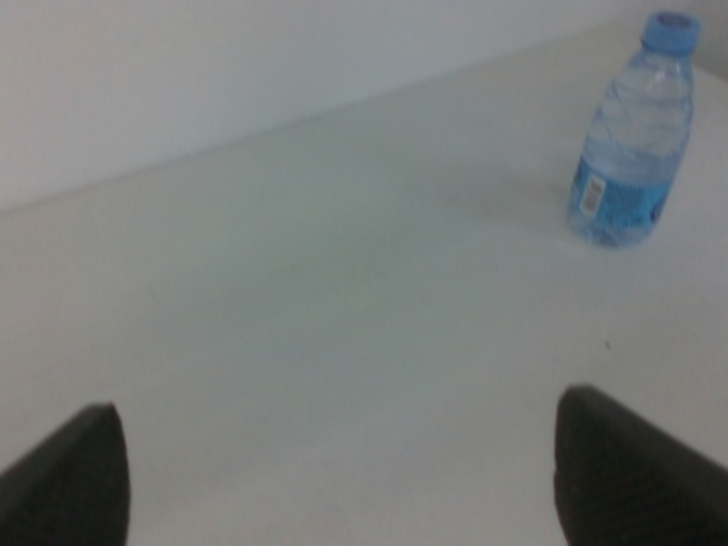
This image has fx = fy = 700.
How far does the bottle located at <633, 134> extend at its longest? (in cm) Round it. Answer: 17 centimetres
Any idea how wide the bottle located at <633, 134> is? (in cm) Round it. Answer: 6 centimetres
